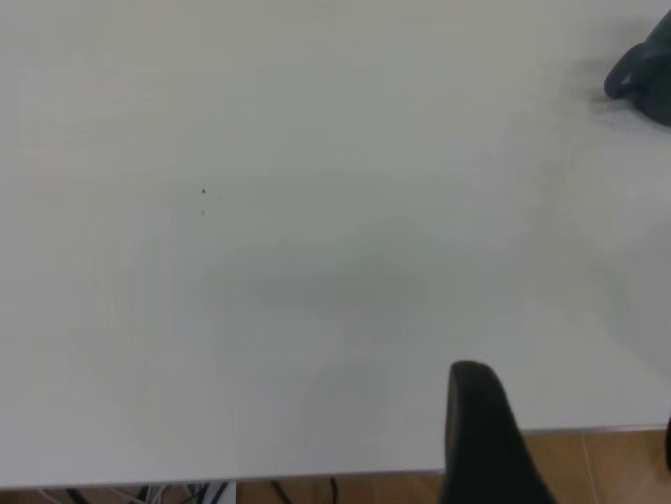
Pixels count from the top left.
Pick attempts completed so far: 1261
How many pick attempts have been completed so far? So far, 1261 pick attempts have been completed.
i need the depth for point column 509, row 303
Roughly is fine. 50 cm.
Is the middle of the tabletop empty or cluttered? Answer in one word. Empty
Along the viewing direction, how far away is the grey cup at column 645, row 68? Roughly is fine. 54 cm.
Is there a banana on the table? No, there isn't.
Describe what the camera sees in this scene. A mostly bare white tabletop fills the view, with part of a dark object with a rounded, handle-like piece at the upper right edge. A dark gripper finger reaches in from the bottom. Below the table's near edge, a brown floor and some cables can be seen.
